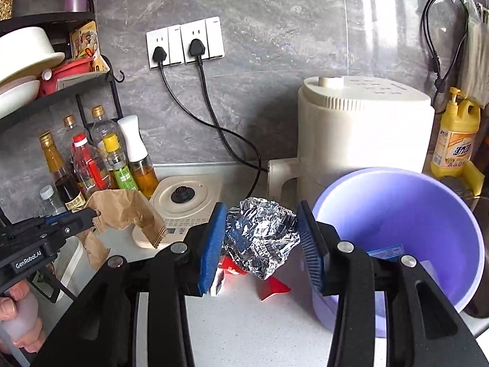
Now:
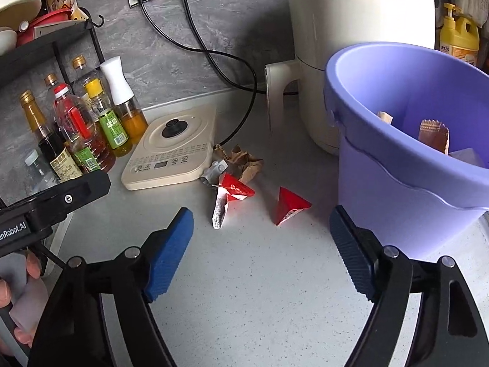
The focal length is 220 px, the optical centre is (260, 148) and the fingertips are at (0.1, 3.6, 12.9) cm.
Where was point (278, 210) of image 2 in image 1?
[264, 290]
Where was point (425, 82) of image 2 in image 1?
[403, 205]
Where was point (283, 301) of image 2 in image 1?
[258, 357]
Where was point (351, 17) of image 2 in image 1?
[349, 144]
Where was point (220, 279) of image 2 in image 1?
[212, 334]
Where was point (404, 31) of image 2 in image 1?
[397, 152]
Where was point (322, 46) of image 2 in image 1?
[320, 162]
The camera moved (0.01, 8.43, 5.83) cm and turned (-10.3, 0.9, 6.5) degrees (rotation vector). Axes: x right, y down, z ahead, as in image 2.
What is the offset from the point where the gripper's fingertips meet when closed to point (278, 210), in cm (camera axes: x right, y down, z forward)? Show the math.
In image 1: (264, 290)
Lens distortion: too large to triangulate
Estimated depth: about 26.9 cm
Right of the camera: about 2.2 cm
Down from the camera: about 7.8 cm
Offset = (right, down, depth) - fingertips = (2.2, 7.8, 26.9) - (0.1, 3.6, 12.9) = (2.1, 4.2, 14.0) cm
Between the fingers? no
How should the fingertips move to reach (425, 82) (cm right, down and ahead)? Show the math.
In image 1: (403, 205)
Lens distortion: too large to triangulate
Estimated depth: about 20.5 cm
Right of the camera: about 20.3 cm
Down from the camera: about -8.1 cm
Offset = (right, down, depth) - fingertips = (20.3, -8.1, 20.5) - (0.1, 3.6, 12.9) = (20.2, -11.7, 7.6) cm
Between the fingers? no
